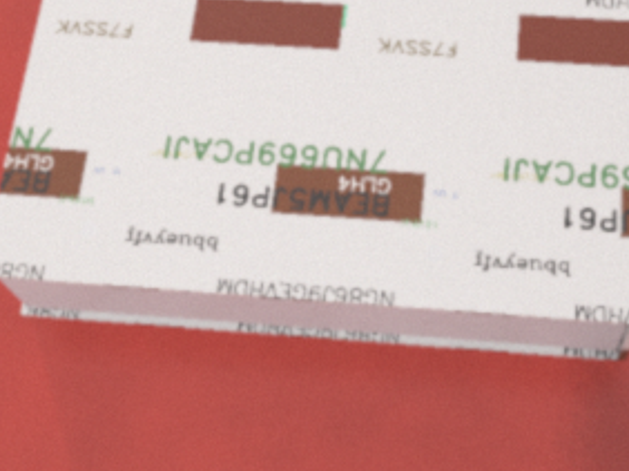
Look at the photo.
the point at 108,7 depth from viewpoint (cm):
32.1
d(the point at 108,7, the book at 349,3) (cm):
6.1
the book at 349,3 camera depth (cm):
31.5
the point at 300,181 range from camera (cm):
29.9
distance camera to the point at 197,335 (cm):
32.1
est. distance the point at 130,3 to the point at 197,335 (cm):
8.6
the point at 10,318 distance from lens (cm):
32.8
